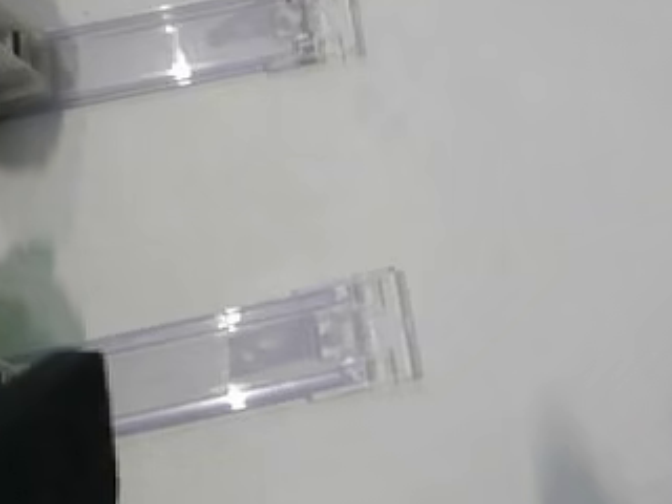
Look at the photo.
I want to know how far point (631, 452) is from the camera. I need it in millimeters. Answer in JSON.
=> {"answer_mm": 320}
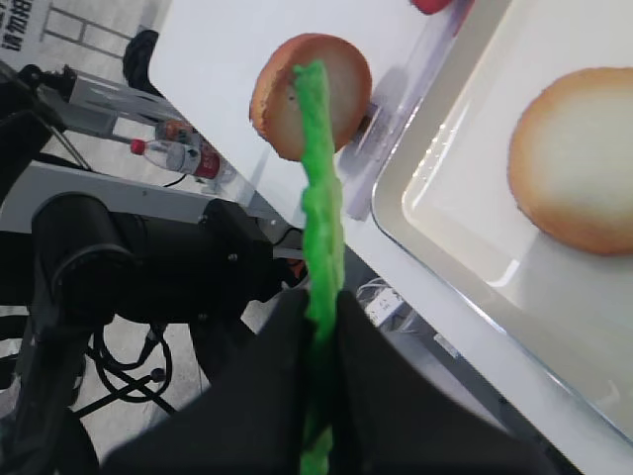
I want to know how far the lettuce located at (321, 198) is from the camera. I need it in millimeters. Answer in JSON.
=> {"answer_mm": 111}
